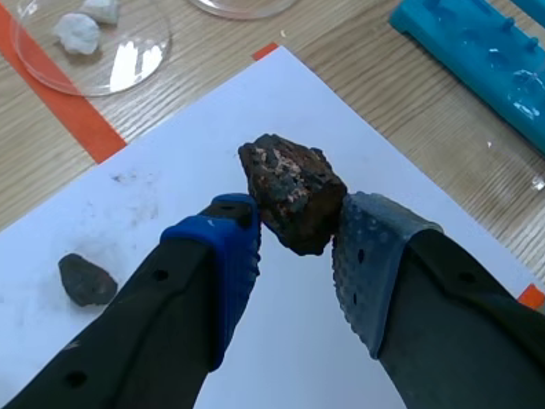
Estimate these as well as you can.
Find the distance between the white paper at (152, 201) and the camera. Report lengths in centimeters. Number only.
28.5
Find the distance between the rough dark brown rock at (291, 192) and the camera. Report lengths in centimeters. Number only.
14.5
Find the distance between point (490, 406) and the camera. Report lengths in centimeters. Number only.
8.8
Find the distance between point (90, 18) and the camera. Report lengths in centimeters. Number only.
32.6
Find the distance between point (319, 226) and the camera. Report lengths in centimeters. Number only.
14.7
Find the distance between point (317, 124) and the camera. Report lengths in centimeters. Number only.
32.1
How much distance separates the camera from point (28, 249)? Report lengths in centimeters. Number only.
26.3
